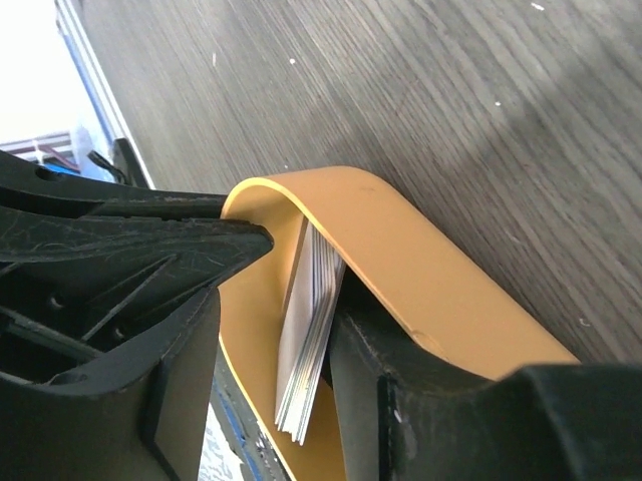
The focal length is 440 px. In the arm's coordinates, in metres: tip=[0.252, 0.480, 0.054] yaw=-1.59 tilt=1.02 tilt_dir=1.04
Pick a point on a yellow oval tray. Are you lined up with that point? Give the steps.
Yellow oval tray: pixel (463, 320)
Going straight down, the gripper lands at: (360, 264)
Offset right in the image ~ 0.061 m
Offset up in the image ~ 0.020 m (measured parallel to the ground, though from here the point appears below the landing spot)
Image right, in the arm's axes = (cos(yaw), sin(yaw)) = (cos(-1.59), sin(-1.59)) = (-0.019, -1.000)
Image up, in the arm's axes = (-sin(yaw), cos(yaw)) = (1.000, -0.019)
Move = offset right * image right + offset up * image up = 0.061 * (-0.019, -1.000) + 0.020 * (1.000, -0.019) = (0.019, -0.061) m
New position = tip + move = (0.252, 0.480) + (0.019, -0.061) = (0.271, 0.419) m
Length of the move = sqrt(0.019**2 + (-0.061)**2) = 0.064 m
Lined up (within 0.02 m)? 0.064 >= 0.02, so no
